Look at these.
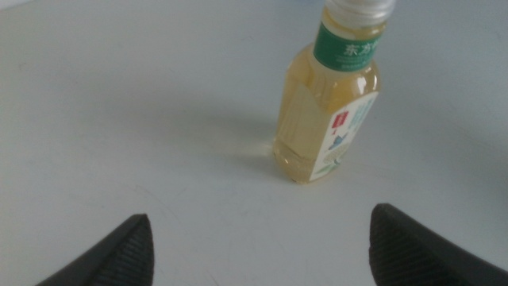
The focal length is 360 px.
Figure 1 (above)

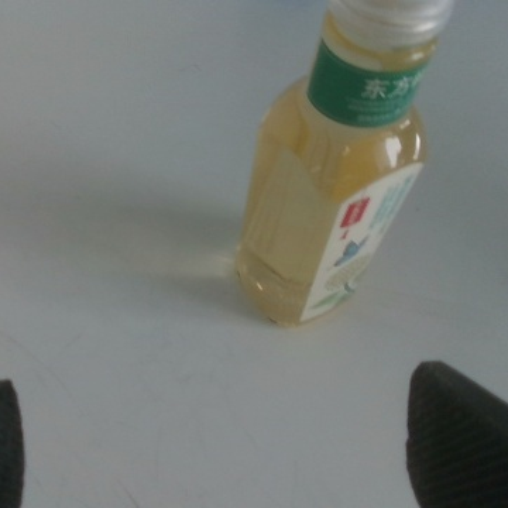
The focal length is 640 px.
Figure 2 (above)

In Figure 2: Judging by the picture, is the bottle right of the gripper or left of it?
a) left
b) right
b) right
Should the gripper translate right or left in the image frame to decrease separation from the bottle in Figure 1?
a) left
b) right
b) right
